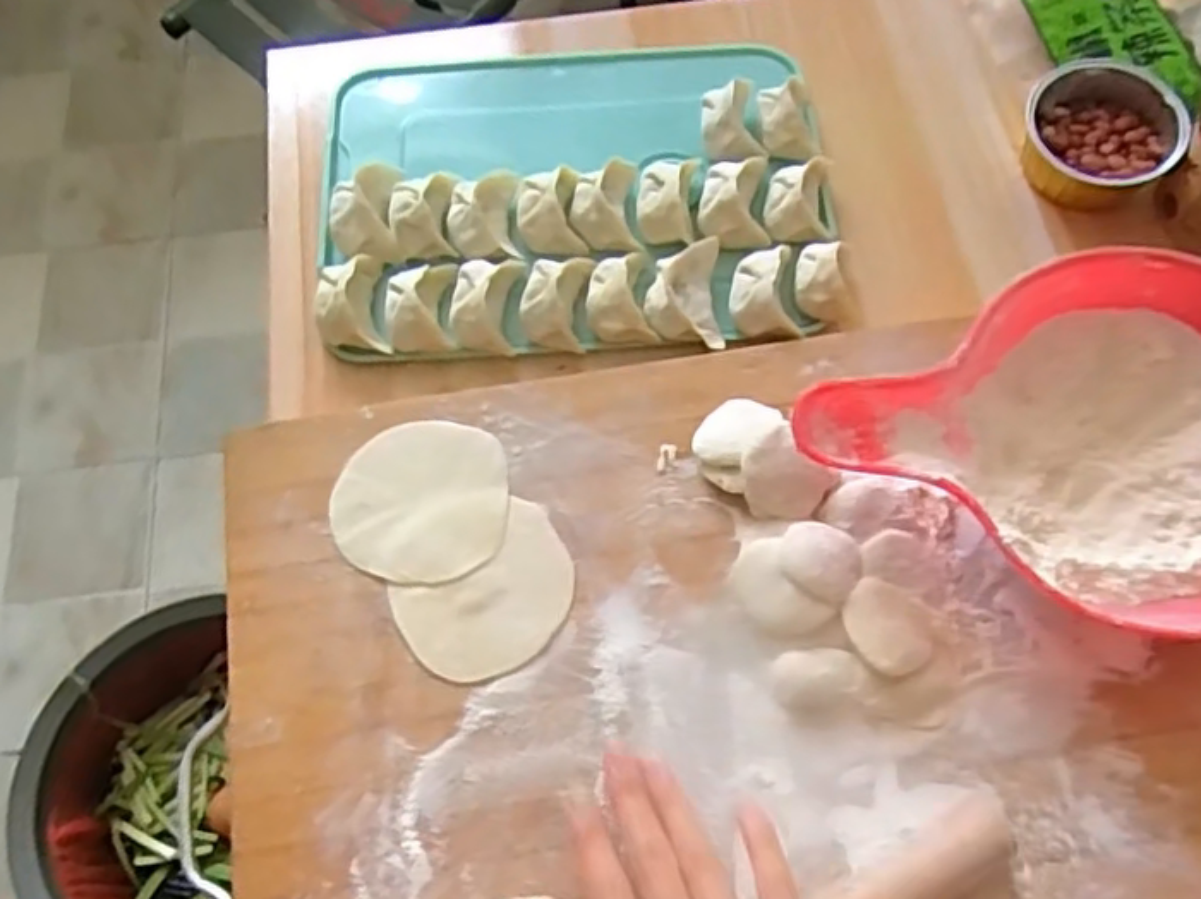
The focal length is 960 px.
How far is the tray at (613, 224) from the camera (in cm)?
53.0
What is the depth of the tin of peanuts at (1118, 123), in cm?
53.1
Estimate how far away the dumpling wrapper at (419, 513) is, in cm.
44.7
